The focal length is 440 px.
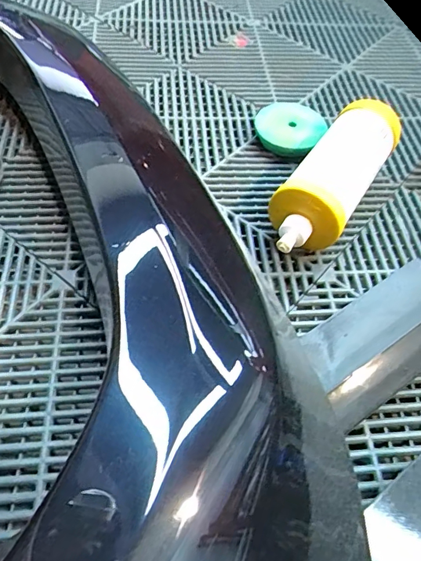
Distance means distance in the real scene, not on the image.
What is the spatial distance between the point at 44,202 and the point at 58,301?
0.14m

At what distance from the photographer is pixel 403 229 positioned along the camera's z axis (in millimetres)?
552

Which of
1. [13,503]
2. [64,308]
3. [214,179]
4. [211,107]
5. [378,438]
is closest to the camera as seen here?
[13,503]

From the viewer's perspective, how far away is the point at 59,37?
2.254 ft

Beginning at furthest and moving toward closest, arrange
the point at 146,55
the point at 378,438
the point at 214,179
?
1. the point at 146,55
2. the point at 214,179
3. the point at 378,438

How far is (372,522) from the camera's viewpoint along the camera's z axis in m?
0.32

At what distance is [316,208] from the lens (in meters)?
0.46

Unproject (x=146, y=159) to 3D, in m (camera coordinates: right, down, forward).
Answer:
(-0.062, -0.118, 0.434)

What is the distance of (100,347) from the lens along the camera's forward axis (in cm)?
43.0

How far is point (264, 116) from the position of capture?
645mm

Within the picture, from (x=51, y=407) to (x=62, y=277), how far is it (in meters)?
0.14

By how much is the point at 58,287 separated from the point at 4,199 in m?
0.15

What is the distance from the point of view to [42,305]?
45.2 cm

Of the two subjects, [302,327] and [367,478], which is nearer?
[367,478]

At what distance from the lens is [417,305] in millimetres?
468

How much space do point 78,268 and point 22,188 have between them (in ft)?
0.48

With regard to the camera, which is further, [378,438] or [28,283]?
[28,283]

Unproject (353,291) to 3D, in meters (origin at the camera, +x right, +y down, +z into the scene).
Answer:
(0.156, 0.012, 0.485)

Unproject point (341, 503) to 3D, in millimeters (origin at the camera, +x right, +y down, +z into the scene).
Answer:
(92, 156, 310)

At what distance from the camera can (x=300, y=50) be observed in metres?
0.79

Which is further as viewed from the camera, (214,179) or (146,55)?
(146,55)

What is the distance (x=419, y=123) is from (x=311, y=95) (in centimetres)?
17.1

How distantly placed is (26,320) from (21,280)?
4.9cm
